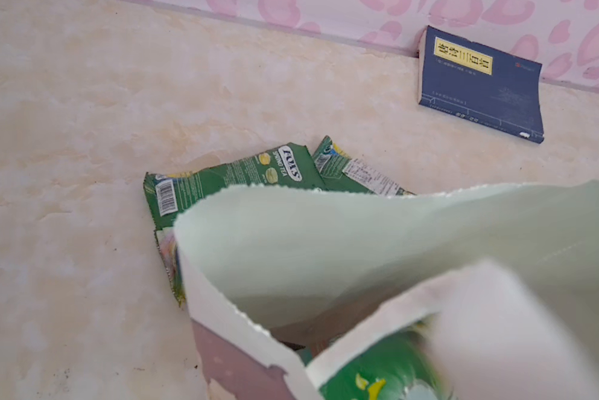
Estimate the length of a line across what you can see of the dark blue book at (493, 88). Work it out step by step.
Physical size: about 18.7 cm
Edge pixels: (419, 63), (538, 103)
Apparent size = sqrt((538 - 419)^2 + (103 - 63)^2) = 126 px
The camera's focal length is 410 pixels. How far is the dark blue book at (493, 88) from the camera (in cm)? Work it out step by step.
Depth = focal length * physical size / apparent size = 410 * 18.7 / 126 = 60.8 cm
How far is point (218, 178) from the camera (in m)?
0.393
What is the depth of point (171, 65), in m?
0.470
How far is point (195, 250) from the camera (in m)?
0.105
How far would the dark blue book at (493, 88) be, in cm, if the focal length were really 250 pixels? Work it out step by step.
Depth = focal length * physical size / apparent size = 250 * 18.7 / 126 = 37.1 cm
